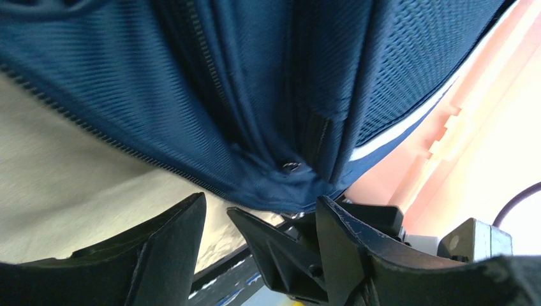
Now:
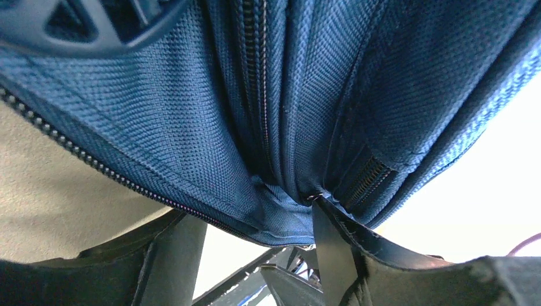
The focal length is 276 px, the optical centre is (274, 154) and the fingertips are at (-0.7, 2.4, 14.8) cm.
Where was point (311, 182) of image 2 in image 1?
[282, 149]
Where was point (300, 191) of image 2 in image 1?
[275, 159]
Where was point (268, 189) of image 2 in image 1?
[249, 157]
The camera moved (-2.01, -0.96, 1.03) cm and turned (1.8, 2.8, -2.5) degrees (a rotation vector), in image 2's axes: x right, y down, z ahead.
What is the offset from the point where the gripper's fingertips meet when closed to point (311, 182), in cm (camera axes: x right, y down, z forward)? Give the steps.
Same point in image 1: (282, 149)
Lens distortion: small
Corrected for the turn = (282, 149) rotated by (-1.8, -2.8, 2.5) degrees = (269, 158)
Parallax in x = 269 - 311 = -42 px
Pixels from centre = 269 - 274 = -5 px
Depth = (focal length * move right - pixels from centre * move ahead) / parallax = (276 * (-2.01) - (-5) * 1.03) / (-42) = (-554.76 - (-5.15)) / (-42) = -549.61 / (-42) = 13.1 cm
Right of the camera = (x - centre x) * depth / focal length = (311 - 274) * 13.1 / 276 = 1.8 cm
Down from the camera = (y - centre y) * depth / focal length = (182 - 154) * 13.1 / 276 = 1.3 cm
Offset = (right, down, depth) - fingertips = (1.8, 1.3, 13.1) - (-0.7, 2.4, 14.8) = (2.5, -1.1, -1.7) cm
Between the fingers? no
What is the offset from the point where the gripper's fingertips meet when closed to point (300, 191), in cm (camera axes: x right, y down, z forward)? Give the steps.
Same point in image 1: (275, 159)
Lens distortion: small
Corrected for the turn = (275, 159) rotated by (-1.8, -2.8, 2.5) degrees = (261, 167)
Parallax in x = 261 - 300 = -39 px
Pixels from centre = 261 - 274 = -13 px
Depth = (focal length * move right - pixels from centre * move ahead) / parallax = (276 * (-2.01) - (-13) * 1.03) / (-39) = (-554.76 - (-13.39)) / (-39) = -541.37 / (-39) = 13.9 cm
Right of the camera = (x - centre x) * depth / focal length = (300 - 274) * 13.9 / 276 = 1.3 cm
Down from the camera = (y - centre y) * depth / focal length = (191 - 154) * 13.9 / 276 = 1.9 cm
Offset = (right, down, depth) - fingertips = (1.3, 1.9, 13.9) - (-0.7, 2.4, 14.8) = (2.0, -0.5, -0.9) cm
Between the fingers? maybe
